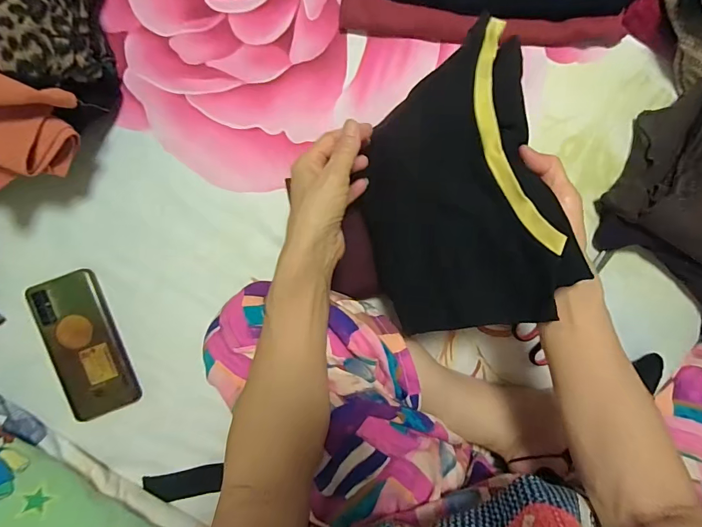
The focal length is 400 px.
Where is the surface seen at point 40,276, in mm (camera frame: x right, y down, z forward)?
(-342, 15, 463)

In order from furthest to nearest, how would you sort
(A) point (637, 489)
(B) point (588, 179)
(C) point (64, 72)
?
1. (B) point (588, 179)
2. (C) point (64, 72)
3. (A) point (637, 489)

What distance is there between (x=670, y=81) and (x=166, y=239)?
603mm

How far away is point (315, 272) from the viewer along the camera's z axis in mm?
318

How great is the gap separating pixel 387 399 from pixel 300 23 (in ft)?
1.39

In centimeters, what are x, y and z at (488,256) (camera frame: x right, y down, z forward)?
(11.9, -0.6, 33.2)

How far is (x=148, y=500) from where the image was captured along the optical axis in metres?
0.46

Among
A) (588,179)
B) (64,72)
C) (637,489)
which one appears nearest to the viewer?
(637,489)

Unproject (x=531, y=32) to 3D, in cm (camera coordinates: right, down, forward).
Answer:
(20.8, -26.4, 43.9)

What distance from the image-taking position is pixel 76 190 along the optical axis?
18.12 inches

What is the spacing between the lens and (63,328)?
45.8 cm

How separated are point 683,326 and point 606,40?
35.0cm

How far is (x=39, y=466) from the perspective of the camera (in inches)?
16.17

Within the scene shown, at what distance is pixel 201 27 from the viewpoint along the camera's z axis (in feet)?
1.49

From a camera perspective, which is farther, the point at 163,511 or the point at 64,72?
the point at 163,511

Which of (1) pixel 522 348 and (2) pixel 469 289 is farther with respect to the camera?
(1) pixel 522 348

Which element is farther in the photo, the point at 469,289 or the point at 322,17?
the point at 322,17

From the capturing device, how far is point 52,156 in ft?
1.29

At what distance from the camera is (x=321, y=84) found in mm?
464

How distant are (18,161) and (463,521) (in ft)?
1.65

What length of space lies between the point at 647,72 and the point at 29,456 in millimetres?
781

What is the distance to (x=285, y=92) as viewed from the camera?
0.47 m

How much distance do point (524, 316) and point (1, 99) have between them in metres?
0.46
